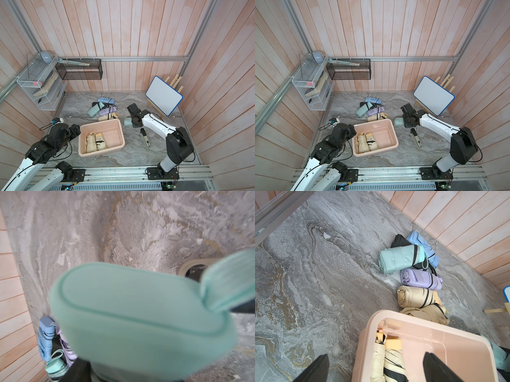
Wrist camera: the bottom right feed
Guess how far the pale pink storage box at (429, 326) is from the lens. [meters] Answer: Maybe 0.21 m.
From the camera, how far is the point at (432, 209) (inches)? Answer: Looks like 20 in.
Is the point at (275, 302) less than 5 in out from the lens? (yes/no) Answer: no
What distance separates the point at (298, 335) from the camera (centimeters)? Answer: It's roughly 23 cm from the lens.
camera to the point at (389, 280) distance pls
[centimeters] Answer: That's 38 cm.
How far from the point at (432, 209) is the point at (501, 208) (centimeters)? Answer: Approximately 23 cm.
